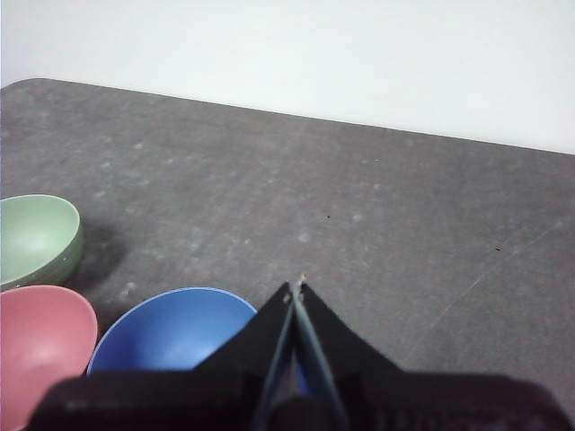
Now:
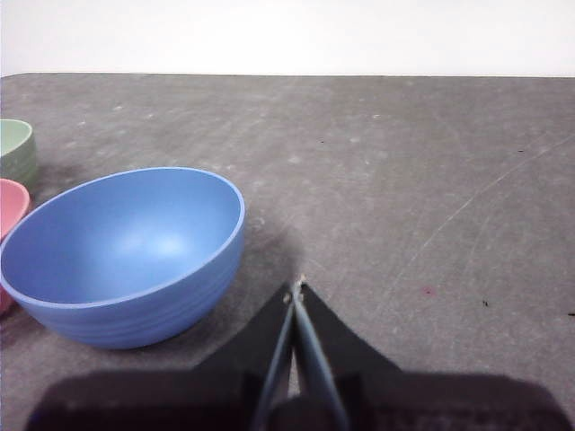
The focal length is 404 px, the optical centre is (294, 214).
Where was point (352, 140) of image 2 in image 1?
[355, 217]
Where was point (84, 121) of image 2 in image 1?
[107, 162]
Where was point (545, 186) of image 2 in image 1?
[512, 296]
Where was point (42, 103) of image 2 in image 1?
[63, 130]
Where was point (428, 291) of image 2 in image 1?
hidden
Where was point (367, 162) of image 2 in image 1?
[366, 249]
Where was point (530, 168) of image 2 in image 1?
[502, 272]
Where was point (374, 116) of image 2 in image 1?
[375, 186]
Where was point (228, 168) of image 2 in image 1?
[246, 243]
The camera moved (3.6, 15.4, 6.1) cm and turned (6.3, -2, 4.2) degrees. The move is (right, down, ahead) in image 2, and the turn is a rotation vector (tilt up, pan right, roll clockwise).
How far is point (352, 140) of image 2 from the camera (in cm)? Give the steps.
In image 1: (355, 217)
Lens distortion: small
Corrected for the turn = (355, 217) rotated by (-6.3, 2, -4.2) degrees = (372, 257)
Shift in y = 257 - 140 = 117 px
Pixels from centre = 257 - 214 = 43 px
Depth = (focal length * move down - pixels from centre * move ahead) / shift = (404 * 15.4 - 43 * 6.1) / 117 = (6221.6 - 262.3) / 117 = 5959.3 / 117 = 50.9 cm
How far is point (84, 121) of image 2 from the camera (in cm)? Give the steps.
In image 1: (107, 162)
Lens distortion: small
Corrected for the turn = (107, 162) rotated by (-6.3, 2, -4.2) degrees = (123, 220)
Shift in y = 220 - 121 = 99 px
Pixels from centre = 220 - 214 = 6 px
Depth = (focal length * move down - pixels from centre * move ahead) / shift = (404 * 15.4 - 6 * 6.1) / 99 = (6221.6 - 36.6) / 99 = 6185 / 99 = 62.5 cm
